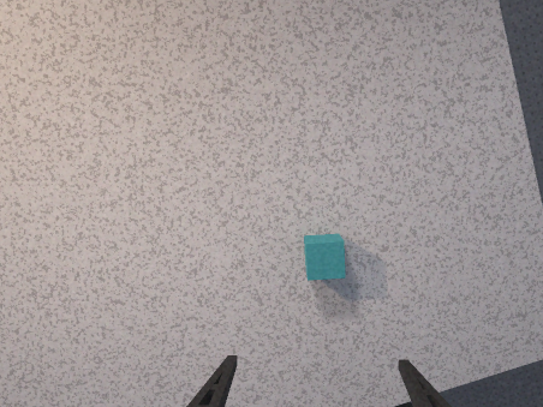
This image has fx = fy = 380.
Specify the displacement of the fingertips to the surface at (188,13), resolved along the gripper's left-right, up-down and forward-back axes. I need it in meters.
Head 0.130 m left, 0.243 m up and 0.272 m forward.
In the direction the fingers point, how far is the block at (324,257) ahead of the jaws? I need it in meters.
Roughly 0.241 m.
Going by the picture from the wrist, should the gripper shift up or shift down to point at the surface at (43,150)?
Up, in the image.
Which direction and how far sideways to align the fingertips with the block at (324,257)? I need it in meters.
Maybe 0.016 m right.
